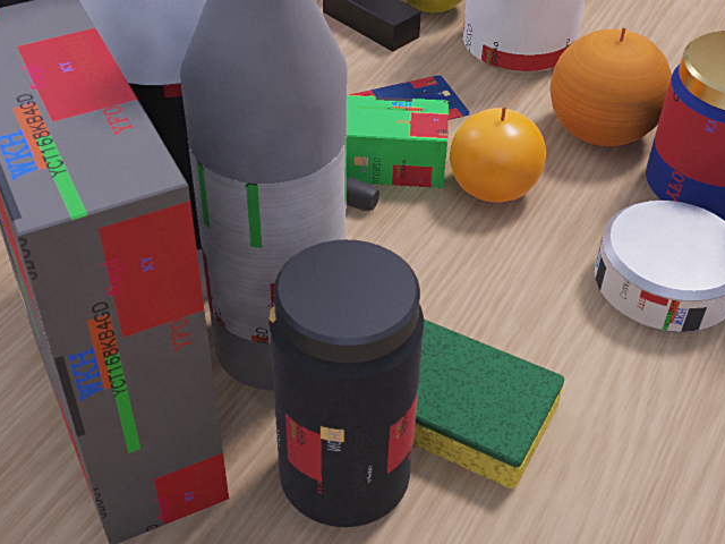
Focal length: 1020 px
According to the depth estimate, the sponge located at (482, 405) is 53.3 cm from the camera.
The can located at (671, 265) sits 59.5 cm from the camera.
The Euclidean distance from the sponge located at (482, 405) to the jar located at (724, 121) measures 23.7 cm.
